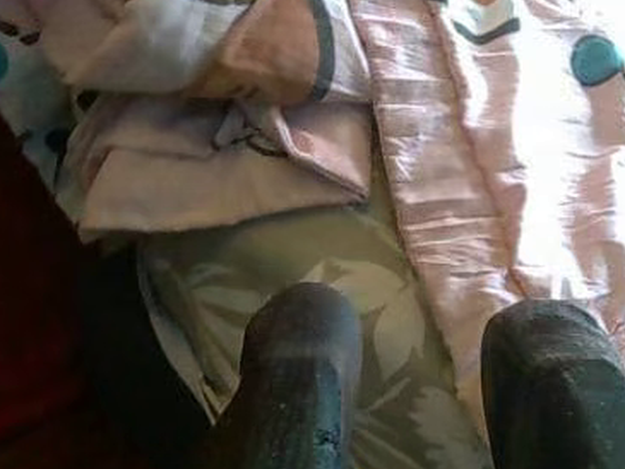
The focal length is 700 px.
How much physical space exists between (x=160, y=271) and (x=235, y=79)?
169 mm

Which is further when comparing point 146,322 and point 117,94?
point 146,322

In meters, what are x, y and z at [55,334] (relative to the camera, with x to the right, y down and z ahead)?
(-0.263, 0.105, 0.720)

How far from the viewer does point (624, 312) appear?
361 mm

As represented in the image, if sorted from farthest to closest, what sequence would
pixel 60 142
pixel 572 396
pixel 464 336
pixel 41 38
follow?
pixel 60 142, pixel 41 38, pixel 464 336, pixel 572 396

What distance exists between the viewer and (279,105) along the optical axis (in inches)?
15.78

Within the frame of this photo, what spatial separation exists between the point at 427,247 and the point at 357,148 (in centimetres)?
7.4

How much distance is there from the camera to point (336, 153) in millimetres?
405

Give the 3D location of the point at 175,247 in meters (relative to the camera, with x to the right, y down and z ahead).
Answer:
(-0.091, 0.010, 0.465)

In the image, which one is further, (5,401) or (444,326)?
(5,401)

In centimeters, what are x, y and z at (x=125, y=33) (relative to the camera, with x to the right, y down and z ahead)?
(-9.4, -10.1, 36.6)

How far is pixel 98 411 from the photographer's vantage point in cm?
78.0

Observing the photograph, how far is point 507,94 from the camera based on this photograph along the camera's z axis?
42.5 cm

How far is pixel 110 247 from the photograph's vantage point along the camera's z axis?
0.560 metres

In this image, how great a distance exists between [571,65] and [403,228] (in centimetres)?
21.0

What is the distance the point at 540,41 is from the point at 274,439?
1.572ft

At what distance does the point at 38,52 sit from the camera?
42.3 centimetres

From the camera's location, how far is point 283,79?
0.391m

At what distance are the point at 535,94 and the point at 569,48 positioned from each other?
0.090m

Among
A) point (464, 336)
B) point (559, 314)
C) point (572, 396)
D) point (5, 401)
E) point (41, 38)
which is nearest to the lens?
point (572, 396)

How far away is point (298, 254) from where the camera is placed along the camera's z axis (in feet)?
1.340

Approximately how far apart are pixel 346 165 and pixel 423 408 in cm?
14.6

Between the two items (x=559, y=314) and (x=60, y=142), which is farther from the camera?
(x=60, y=142)
